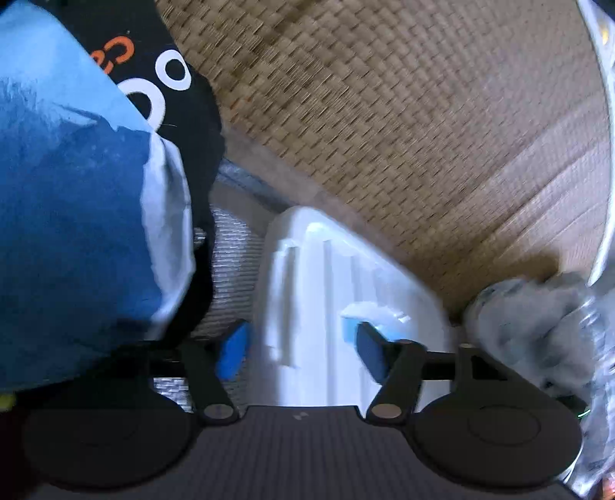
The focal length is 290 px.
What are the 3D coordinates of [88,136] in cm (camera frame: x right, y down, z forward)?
(-6.9, -3.9, 6.7)

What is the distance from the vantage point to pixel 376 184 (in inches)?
10.27

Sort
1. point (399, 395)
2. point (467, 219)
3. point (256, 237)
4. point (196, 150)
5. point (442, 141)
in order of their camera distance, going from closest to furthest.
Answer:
point (399, 395), point (196, 150), point (256, 237), point (442, 141), point (467, 219)

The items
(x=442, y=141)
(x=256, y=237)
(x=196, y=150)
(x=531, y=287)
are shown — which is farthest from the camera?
(x=531, y=287)

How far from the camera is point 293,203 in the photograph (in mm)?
249

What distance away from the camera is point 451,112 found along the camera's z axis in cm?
21.1

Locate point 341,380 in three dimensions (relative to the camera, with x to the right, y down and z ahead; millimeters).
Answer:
(24, 76, 166)

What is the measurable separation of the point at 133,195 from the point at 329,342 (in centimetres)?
14.0

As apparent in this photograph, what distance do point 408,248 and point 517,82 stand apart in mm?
229

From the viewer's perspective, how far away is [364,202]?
27.2 centimetres

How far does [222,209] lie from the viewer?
18.7 centimetres

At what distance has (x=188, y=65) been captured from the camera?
0.129 m

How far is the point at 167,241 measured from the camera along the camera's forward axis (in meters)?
0.093

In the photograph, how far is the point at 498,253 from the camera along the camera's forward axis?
346 mm

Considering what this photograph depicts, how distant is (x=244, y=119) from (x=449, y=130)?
0.603 ft

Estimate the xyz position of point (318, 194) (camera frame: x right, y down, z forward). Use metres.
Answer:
(0.014, -0.058, 0.256)

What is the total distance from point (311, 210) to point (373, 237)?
0.333 ft

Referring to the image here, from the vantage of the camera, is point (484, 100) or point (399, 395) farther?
point (484, 100)

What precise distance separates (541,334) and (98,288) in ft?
1.550

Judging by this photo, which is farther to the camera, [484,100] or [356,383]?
[484,100]

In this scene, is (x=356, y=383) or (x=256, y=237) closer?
(x=356, y=383)

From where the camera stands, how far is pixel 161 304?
8.7 centimetres

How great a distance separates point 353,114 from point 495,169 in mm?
180
